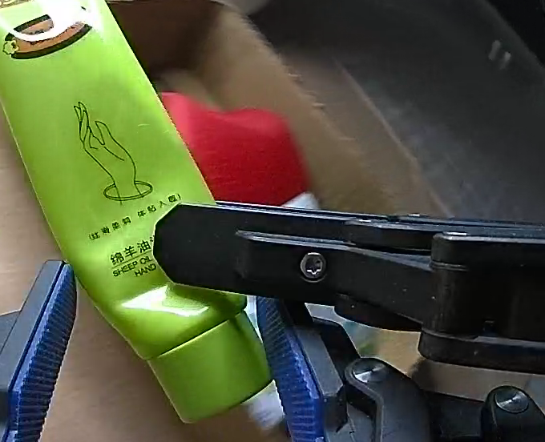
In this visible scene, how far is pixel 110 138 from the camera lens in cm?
12.2

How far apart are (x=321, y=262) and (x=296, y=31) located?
45.6 centimetres

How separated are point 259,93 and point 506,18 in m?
1.394

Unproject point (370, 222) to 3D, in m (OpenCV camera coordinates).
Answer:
(0.019, 0.001, 0.091)

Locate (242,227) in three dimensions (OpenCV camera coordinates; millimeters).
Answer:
(-6, 1, 106)

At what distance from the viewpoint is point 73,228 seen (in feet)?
0.386

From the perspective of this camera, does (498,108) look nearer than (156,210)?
No

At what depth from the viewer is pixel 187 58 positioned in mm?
348

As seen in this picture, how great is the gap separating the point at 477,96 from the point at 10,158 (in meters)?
0.749

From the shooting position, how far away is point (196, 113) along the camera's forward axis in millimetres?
258

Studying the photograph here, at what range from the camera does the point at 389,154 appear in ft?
1.538

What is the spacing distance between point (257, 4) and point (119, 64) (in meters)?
0.327

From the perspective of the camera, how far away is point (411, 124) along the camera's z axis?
0.542 meters

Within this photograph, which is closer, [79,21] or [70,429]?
[79,21]

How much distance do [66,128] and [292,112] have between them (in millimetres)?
225

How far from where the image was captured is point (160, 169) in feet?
0.409

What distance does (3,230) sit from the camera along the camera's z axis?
21.5cm

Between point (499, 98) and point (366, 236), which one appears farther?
point (499, 98)

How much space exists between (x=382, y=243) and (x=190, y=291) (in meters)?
0.053

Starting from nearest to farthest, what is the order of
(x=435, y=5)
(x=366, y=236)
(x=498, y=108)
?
(x=366, y=236) < (x=498, y=108) < (x=435, y=5)

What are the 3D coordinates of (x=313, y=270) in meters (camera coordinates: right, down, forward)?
(0.008, 0.009, 0.094)

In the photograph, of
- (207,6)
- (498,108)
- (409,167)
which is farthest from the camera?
(498,108)

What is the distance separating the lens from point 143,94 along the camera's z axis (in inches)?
5.08
